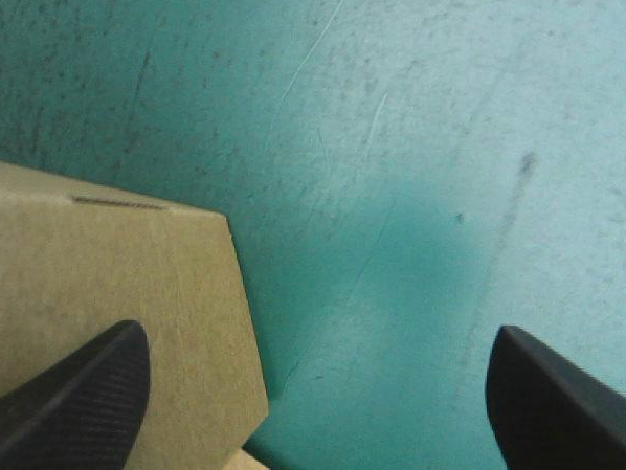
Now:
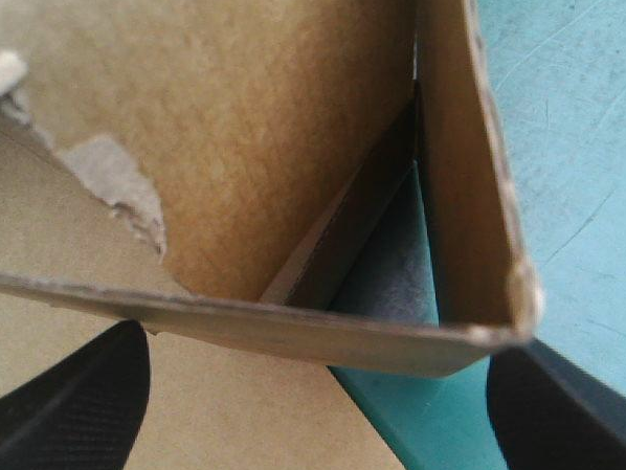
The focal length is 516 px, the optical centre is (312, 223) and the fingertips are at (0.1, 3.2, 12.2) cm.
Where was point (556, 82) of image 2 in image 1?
[321, 107]
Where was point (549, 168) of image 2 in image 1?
[337, 193]
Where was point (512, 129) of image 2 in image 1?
[296, 165]
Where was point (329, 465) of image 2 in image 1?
out of view
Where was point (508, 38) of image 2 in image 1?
[266, 72]
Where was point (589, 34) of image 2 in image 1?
[338, 48]
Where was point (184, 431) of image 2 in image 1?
out of view
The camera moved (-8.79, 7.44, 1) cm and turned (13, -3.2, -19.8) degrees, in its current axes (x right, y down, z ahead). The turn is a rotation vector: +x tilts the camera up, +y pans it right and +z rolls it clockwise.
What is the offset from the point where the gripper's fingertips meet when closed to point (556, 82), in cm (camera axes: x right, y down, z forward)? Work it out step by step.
Same point in image 1: (321, 107)
Lens distortion: small
Corrected for the turn = (321, 107) rotated by (-13, 3.2, 19.8) degrees = (367, 238)
Parallax in x = 367 − 556 = -189 px
Pixels from centre = 367 − 312 = 55 px
Depth = (focal length × move right − pixels from centre × move ahead) ÷ parallax = (516 × (-8.79) − 55 × 1) ÷ (-189) = (-4535.64 − 55) ÷ (-189) = -4590.64 ÷ (-189) = 24.3 cm
Right of the camera ≈ 11.3 cm
Down from the camera ≈ -6.6 cm
Offset = (right, down, depth) − fingertips = (11.3, -6.6, 24.3) − (0.1, 3.2, 12.2) = (11.2, -9.8, 12.1) cm
If I closed now, would that point be between the fingertips? no
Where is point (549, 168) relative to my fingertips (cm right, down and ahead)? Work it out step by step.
Same point in image 1: (337, 193)
Lens distortion: small
Corrected for the turn = (337, 193) rotated by (-13, 3.2, 19.8) degrees = (355, 324)
Parallax in x = 355 − 549 = -194 px
Pixels from centre = 355 − 312 = 43 px
Depth = (focal length × move right − pixels from centre × move ahead) ÷ parallax = (516 × (-8.79) − 43 × 1) ÷ (-194) = (-4535.64 − 43) ÷ (-194) = -4578.64 ÷ (-194) = 23.6 cm
Right of the camera = (x − centre x) × depth ÷ focal length = (549 − 312) × 23.6 ÷ 516 = 10.8 cm
Down from the camera = (y − centre y) × depth ÷ focal length = (168 − 223) × 23.6 ÷ 516 = -2.5 cm
Offset = (right, down, depth) − fingertips = (10.8, -2.5, 23.6) − (0.1, 3.2, 12.2) = (10.7, -5.7, 11.4) cm
If I closed now, would that point be between the fingertips? no
